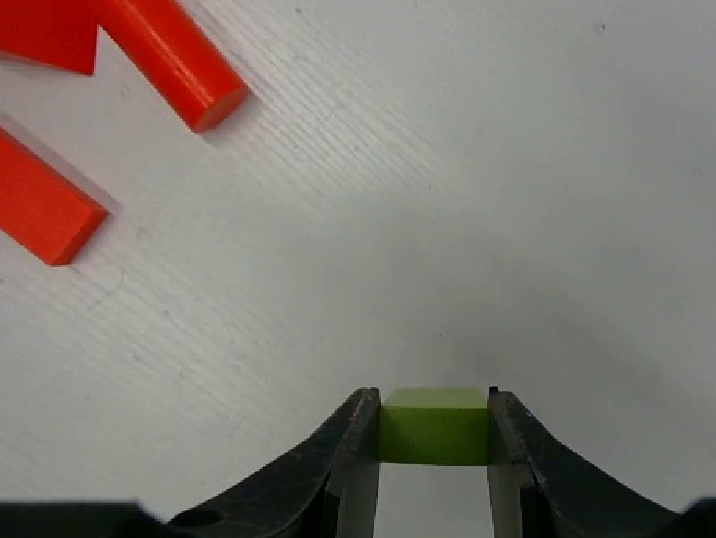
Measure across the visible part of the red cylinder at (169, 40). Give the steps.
True size ≈ 2.4 cm
Endpoints: (138, 67), (193, 20)
Size in pixels = √((193 - 138)² + (67 - 20)²) = 72 px
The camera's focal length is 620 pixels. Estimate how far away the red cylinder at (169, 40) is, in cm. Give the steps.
Distance = focal length · true size / size in pixels = 620 · 2.4 / 72 = 20.7 cm
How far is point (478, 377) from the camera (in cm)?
25.0
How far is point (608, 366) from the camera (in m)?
0.26
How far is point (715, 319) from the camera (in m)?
0.26
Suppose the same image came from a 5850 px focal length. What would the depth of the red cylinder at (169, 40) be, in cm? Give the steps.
Distance = focal length · true size / size in pixels = 5850 · 2.4 / 72 = 195.0 cm
